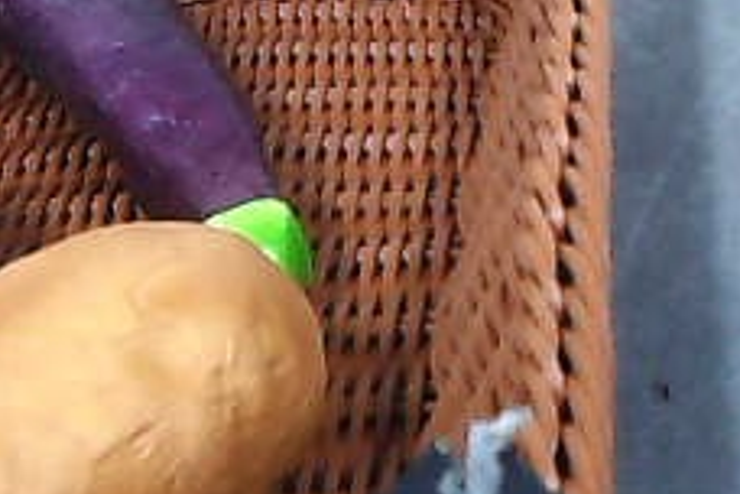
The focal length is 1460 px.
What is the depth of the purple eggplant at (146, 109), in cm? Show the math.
True size ≈ 2.9 cm
Endpoints: (108, 142), (209, 56)
Apparent size = √((209 - 108)² + (142 - 56)²) = 133 px
Depth = focal length × true size / apparent size = 1460 × 2.9 / 133 = 31.8 cm
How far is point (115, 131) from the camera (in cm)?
30.8
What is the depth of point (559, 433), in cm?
20.0
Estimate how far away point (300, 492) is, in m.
0.27
